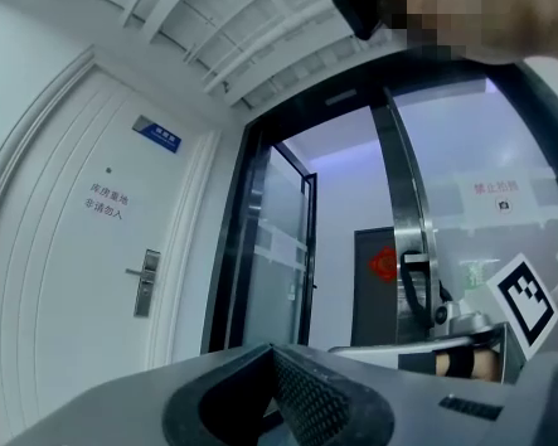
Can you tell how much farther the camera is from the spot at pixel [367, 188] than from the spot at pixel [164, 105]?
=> Roughly 3.09 m.
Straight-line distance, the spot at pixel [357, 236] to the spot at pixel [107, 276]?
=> It comes to 4.03 m.
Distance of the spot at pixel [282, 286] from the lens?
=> The spot at pixel [282, 286] sits about 1.33 m away.
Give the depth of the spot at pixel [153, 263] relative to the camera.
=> Approximately 0.81 m.
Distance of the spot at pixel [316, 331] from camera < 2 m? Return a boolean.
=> False
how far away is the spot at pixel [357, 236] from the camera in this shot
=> Estimated at 3.87 m.
